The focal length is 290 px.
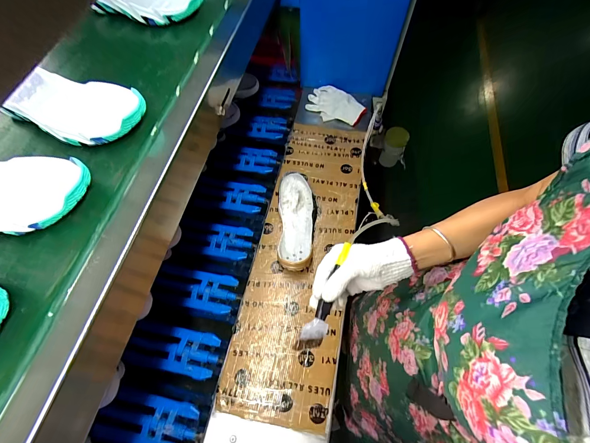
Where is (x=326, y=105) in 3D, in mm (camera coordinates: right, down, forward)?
(101, -379, 934)

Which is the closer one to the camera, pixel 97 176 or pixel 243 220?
pixel 97 176

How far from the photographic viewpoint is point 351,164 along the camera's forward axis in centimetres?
84.5

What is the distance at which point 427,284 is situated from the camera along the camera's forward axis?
0.463 meters

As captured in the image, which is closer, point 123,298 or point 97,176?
point 97,176

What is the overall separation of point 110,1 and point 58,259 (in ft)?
1.578

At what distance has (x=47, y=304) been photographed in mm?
292

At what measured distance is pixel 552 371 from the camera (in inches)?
6.87

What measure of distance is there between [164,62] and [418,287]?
557 mm

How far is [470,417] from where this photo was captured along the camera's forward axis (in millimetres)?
212

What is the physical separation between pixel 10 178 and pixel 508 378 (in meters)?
0.522

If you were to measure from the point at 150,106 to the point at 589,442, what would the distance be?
545 mm

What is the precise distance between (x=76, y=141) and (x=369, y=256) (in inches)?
16.86

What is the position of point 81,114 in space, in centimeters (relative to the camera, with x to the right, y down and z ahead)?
(-28.5, -14.3, 38.2)

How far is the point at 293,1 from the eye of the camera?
0.812 m

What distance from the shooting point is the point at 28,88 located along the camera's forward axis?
0.410 m

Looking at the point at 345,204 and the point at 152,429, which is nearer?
the point at 152,429

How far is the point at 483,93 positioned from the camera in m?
2.315

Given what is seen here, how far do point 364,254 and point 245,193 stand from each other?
19.93 inches

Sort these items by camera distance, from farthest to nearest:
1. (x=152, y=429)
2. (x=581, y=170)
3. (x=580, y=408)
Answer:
(x=152, y=429) → (x=581, y=170) → (x=580, y=408)

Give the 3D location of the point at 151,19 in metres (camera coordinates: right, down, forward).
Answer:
(-0.254, -0.356, 0.505)

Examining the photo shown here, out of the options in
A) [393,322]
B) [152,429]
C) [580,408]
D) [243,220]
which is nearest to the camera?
[580,408]

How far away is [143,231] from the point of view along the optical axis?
74.8 centimetres
